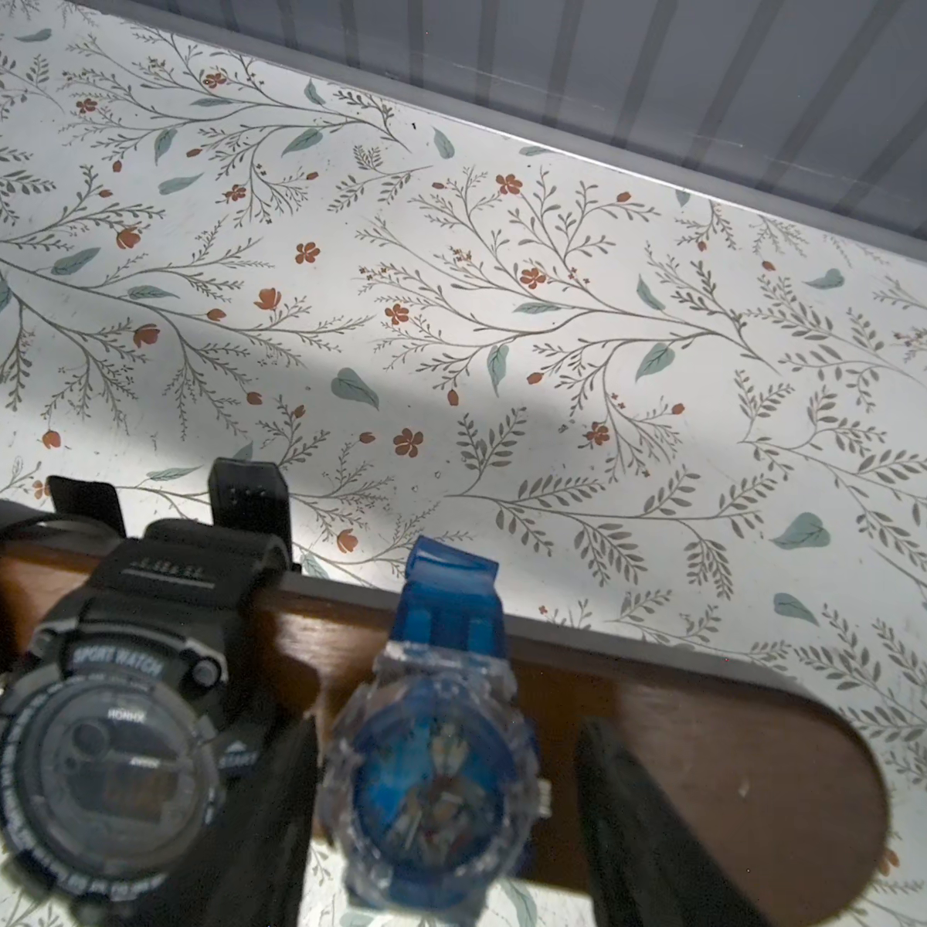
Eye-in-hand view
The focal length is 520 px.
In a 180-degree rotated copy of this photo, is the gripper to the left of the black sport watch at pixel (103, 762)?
Yes
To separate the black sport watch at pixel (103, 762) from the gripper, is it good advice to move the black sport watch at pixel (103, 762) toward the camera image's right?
No
